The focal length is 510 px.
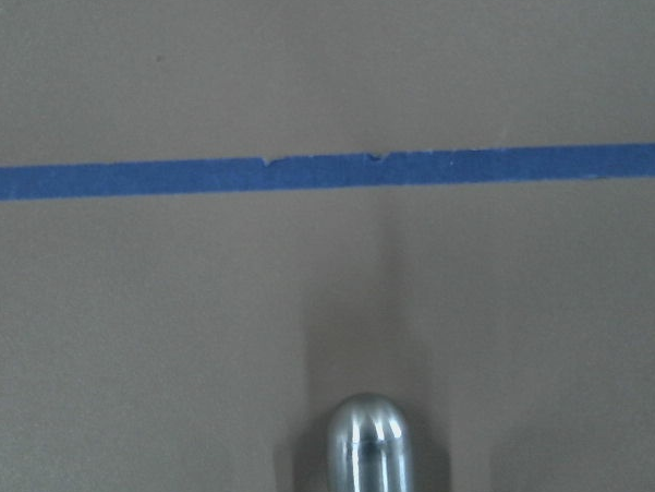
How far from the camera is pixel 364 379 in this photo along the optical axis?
0.508 ft

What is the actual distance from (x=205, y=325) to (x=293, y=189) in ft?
0.161

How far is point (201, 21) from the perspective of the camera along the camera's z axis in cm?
14.5

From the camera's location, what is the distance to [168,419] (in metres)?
0.156

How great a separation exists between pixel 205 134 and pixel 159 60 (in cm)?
2.5

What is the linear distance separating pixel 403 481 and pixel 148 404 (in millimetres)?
80

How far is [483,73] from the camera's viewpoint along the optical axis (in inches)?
5.77

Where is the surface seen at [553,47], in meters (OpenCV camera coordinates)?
(0.065, -0.057, 0.146)

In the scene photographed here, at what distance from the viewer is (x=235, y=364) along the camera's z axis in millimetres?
155

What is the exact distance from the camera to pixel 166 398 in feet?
0.511

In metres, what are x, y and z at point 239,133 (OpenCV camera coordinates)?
(-0.026, -0.033, 0.148)

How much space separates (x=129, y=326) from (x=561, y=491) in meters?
0.144

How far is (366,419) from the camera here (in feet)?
0.479

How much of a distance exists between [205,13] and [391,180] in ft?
0.235

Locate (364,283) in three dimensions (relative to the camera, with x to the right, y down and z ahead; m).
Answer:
(0.011, 0.011, 0.152)

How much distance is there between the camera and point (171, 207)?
0.493 feet

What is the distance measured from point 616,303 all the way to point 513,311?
0.031 meters

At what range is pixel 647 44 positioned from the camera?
5.73 inches
